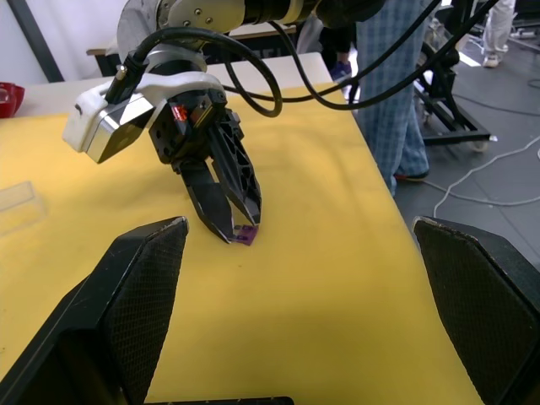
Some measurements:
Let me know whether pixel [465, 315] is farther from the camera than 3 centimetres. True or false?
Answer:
true
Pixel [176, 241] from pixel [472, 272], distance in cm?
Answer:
7.4 centimetres
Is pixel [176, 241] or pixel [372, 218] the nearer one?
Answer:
pixel [176, 241]
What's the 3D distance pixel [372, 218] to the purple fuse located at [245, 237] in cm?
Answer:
9.7 centimetres
